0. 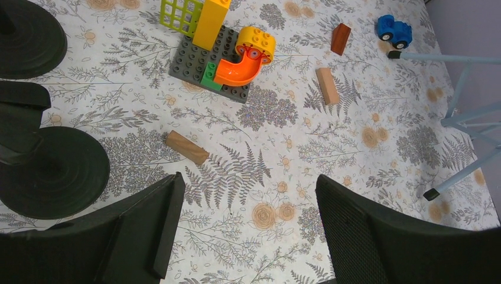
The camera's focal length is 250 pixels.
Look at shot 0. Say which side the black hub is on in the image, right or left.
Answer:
left
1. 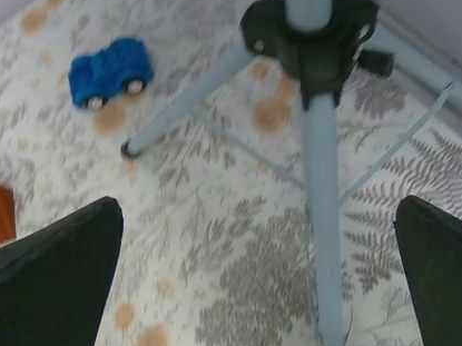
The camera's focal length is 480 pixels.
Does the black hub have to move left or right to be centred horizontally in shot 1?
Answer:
left
